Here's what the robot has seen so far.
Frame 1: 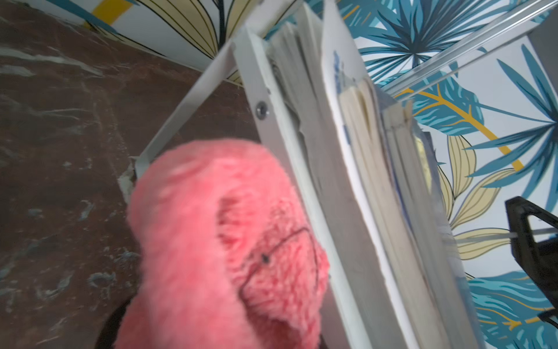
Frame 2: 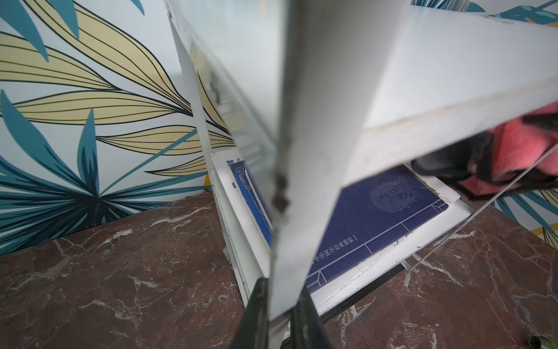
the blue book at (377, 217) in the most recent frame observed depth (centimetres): 18.6
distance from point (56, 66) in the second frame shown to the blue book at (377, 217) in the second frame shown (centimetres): 42.7
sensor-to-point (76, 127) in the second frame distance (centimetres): 30.1
